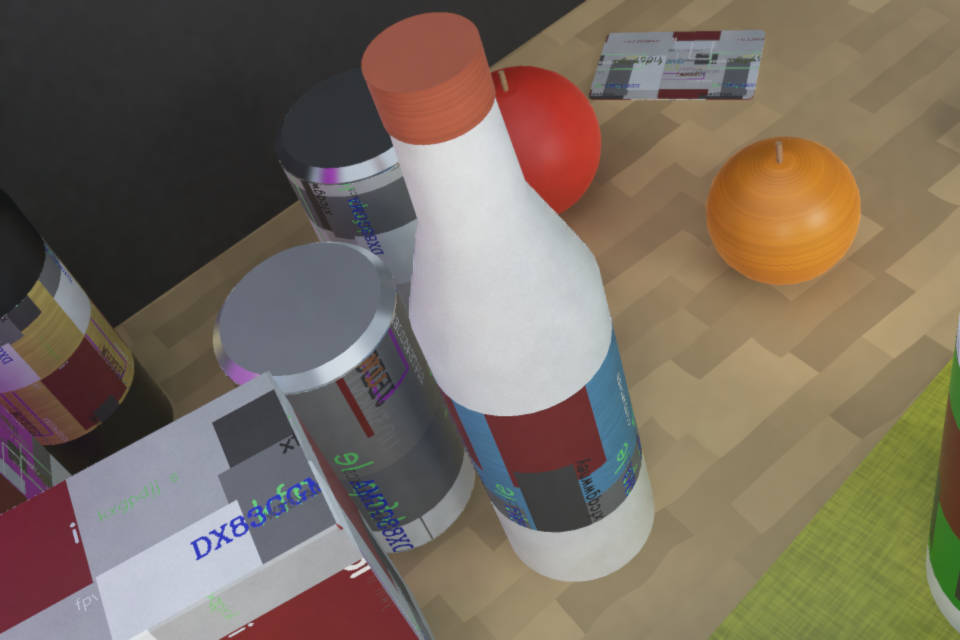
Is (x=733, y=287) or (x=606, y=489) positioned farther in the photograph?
(x=733, y=287)

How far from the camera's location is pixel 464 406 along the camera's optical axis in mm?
352

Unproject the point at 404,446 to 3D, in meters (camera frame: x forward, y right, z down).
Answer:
(0.409, -0.027, 0.046)

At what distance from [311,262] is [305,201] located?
58 millimetres

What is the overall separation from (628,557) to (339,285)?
15.2cm

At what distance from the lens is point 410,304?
0.34 metres

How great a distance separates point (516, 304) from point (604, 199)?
0.25 m

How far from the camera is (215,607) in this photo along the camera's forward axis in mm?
289

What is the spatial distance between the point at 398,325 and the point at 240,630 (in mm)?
121

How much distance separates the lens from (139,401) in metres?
0.50

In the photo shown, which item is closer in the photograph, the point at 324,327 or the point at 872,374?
the point at 324,327

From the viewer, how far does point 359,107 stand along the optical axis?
446 millimetres

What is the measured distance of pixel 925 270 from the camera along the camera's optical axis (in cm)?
48.4

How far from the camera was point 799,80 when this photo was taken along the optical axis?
1.883 ft

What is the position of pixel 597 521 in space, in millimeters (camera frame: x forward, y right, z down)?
(401, 42, 71)

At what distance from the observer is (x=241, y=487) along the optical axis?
305 millimetres

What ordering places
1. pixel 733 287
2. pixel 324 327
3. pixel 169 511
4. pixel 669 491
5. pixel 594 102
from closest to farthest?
pixel 169 511, pixel 324 327, pixel 669 491, pixel 733 287, pixel 594 102

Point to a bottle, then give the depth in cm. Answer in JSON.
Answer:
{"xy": [510, 312], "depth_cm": 31.8}
